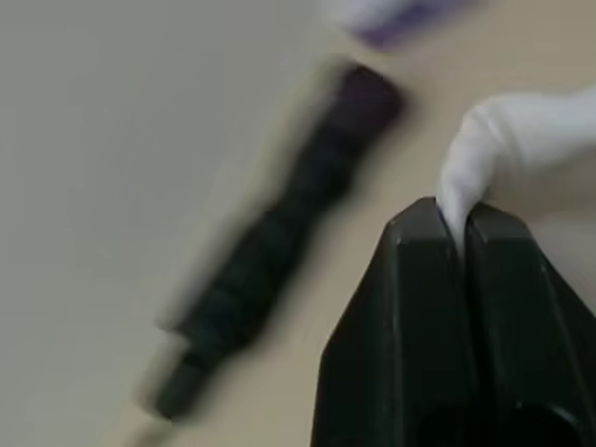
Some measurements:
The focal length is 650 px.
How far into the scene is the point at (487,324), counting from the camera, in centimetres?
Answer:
about 6.6 centimetres
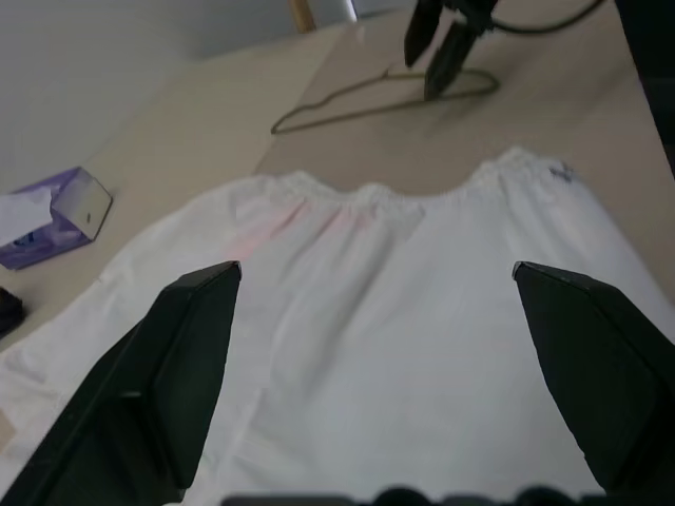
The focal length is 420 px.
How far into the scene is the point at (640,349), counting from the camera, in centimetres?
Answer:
about 6.3 centimetres
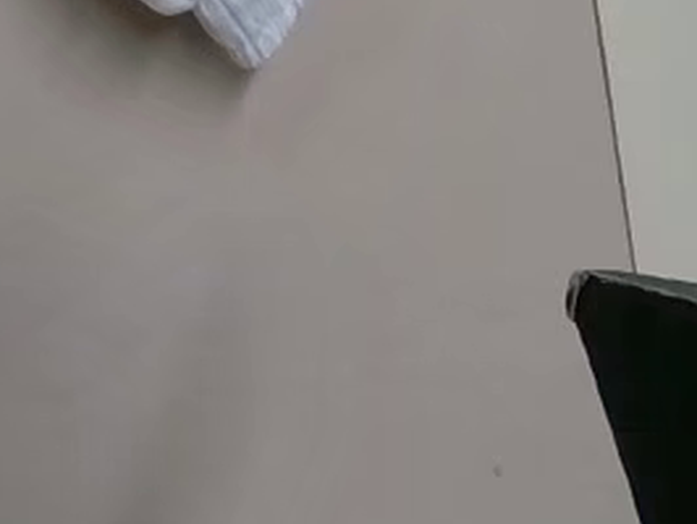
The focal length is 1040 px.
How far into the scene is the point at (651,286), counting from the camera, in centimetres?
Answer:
about 9.5 centimetres
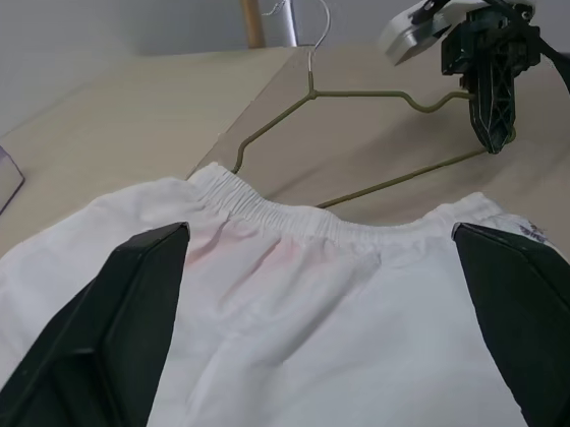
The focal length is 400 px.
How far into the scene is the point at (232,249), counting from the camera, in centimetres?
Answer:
about 29.7 centimetres
